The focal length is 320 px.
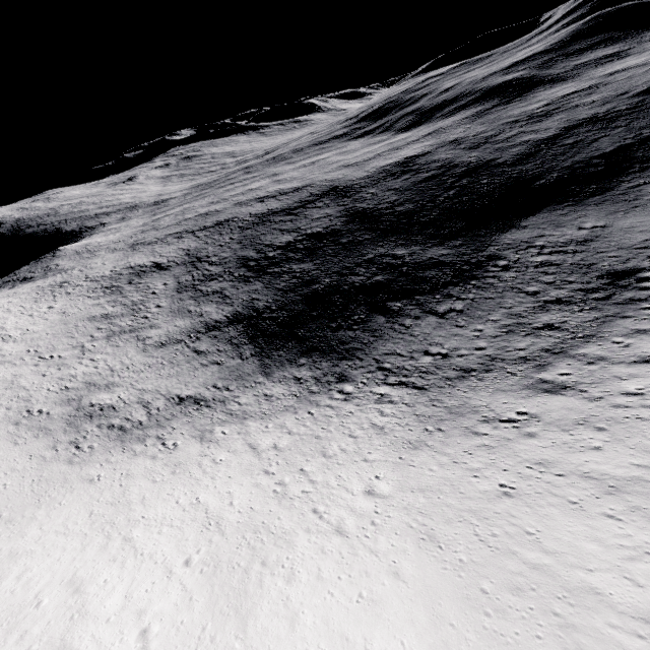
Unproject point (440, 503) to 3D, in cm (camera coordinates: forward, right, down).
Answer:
(1809, 642, 992)

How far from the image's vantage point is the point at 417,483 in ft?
65.3

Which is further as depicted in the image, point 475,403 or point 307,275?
point 307,275

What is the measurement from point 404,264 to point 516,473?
31.2 m

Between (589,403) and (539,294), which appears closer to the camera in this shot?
(589,403)

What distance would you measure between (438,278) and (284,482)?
1146 inches

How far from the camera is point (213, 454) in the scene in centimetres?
2795

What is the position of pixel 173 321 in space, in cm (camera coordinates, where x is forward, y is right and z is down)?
(4812, -2248, -53)

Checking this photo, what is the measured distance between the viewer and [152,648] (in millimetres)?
13641

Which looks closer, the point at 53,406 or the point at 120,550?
the point at 120,550

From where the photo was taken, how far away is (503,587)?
1322 centimetres

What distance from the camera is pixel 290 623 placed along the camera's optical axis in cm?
1362

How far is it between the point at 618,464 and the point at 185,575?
23009 millimetres

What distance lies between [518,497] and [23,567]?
29.0 meters

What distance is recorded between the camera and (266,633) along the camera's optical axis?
1339cm

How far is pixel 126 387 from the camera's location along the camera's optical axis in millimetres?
37125

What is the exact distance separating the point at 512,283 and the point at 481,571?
2770cm

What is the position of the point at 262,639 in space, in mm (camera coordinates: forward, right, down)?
(13188, -2534, 12755)

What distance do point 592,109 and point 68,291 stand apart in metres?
98.9

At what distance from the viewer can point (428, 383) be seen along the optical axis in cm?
2820

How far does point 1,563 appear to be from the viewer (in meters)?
20.1

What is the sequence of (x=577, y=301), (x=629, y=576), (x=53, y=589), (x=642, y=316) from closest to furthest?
(x=629, y=576), (x=53, y=589), (x=642, y=316), (x=577, y=301)

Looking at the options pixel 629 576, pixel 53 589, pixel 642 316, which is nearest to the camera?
pixel 629 576
